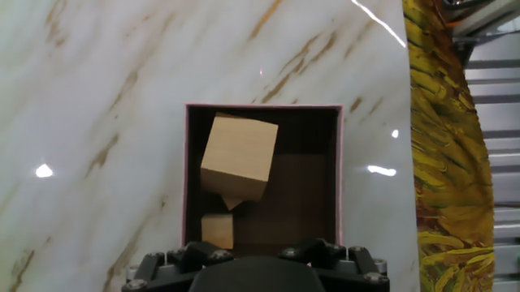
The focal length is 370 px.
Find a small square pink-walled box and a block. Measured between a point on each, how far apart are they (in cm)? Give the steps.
Small square pink-walled box: pixel (295, 215), depth ≈ 39.5 cm
Block: pixel (217, 223), depth ≈ 36.2 cm
Offset in the image plane ≈ 8.0 cm
Depth offset = 39.5 - 36.2 = 3.3 cm
Straight-line distance = sqrt(offset in the image plane^2 + depth offset^2) = sqrt(8.0^2 + 3.3^2) = 8.7 cm
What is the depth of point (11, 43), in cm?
39.0
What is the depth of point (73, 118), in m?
0.391
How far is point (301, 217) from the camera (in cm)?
39.5
